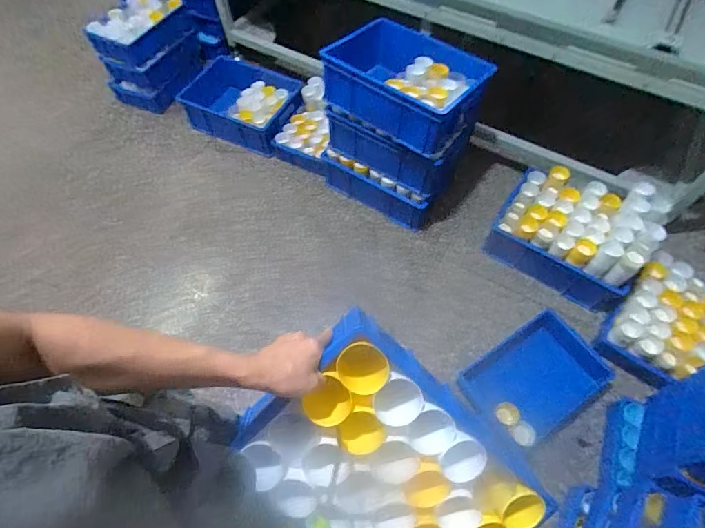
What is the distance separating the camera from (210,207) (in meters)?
1.613

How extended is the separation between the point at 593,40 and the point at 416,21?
0.674 meters

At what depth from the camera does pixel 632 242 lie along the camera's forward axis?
125.4cm

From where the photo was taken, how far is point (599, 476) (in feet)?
3.580

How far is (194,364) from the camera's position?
0.386 metres

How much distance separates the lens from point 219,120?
67.83 inches

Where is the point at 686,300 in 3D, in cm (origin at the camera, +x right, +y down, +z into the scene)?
(110.4, 12.2, 131.2)

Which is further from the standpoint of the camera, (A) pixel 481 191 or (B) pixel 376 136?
(A) pixel 481 191

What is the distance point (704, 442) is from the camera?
0.891 m

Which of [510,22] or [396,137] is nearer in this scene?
[396,137]

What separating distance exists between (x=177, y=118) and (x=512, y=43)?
58.36 inches

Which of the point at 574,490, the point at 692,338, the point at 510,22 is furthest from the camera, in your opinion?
the point at 510,22

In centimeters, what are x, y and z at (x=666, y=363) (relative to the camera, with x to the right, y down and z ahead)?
(96.3, 30.5, 121.4)

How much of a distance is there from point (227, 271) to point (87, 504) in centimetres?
129.1

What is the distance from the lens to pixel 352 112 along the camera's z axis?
136.9 centimetres

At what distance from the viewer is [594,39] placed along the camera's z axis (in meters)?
1.472

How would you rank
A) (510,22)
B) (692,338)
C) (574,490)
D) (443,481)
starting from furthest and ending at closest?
(510,22) → (692,338) → (574,490) → (443,481)

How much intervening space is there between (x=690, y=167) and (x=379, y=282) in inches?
52.86

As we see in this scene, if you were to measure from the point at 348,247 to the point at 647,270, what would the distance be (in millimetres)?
1048

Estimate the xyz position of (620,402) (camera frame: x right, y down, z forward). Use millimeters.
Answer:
(829, 428, 1226)

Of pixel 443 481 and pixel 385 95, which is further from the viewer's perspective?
pixel 385 95

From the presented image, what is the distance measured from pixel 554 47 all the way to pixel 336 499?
1.754 m

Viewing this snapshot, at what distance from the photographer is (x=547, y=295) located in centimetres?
149.5
